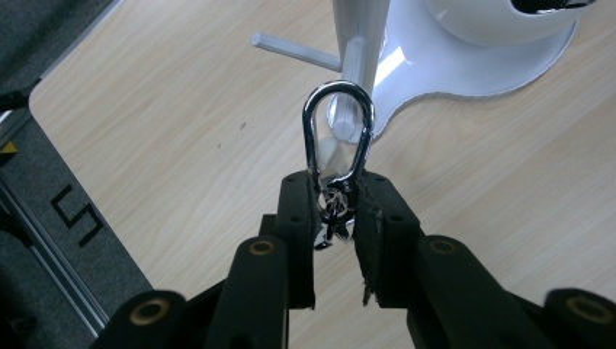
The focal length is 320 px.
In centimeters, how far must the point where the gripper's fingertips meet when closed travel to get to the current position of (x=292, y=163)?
21.4

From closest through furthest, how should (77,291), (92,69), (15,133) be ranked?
(92,69), (77,291), (15,133)

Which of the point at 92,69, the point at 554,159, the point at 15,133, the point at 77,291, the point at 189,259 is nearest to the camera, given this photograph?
the point at 554,159

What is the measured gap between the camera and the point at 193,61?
34.6 centimetres

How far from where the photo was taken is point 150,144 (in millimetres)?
350

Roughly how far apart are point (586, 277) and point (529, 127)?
5.60 inches

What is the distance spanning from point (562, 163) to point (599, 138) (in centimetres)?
3.7

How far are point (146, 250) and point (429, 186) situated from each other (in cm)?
30.9

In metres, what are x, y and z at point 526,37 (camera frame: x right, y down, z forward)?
(0.163, -0.103, 0.233)

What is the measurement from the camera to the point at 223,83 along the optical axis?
0.340 metres

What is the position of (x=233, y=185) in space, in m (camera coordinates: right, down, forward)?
(-0.079, 0.011, 0.333)

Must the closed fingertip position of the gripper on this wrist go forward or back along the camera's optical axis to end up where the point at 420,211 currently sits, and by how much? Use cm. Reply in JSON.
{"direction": "forward", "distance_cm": 19.0}

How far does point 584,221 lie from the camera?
0.281 meters

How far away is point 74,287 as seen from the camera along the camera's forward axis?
1194mm

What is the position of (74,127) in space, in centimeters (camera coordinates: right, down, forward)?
(-27.4, -5.6, 36.7)

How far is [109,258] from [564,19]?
139.4cm

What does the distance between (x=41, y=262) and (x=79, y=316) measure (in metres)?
0.261

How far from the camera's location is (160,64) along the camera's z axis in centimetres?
35.2

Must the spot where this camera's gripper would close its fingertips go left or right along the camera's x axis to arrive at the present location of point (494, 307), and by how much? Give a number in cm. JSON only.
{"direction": "right", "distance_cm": 2.2}

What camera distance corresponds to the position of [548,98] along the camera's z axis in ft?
0.947

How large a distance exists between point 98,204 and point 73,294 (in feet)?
3.749

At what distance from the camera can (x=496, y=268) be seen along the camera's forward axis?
11.46 inches

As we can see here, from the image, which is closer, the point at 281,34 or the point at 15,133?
the point at 281,34

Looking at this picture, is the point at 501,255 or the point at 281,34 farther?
the point at 281,34

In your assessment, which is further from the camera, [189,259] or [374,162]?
[189,259]

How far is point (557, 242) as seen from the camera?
0.284 m

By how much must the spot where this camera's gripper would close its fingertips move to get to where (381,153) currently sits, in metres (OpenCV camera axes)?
(0.062, -0.028, 0.197)
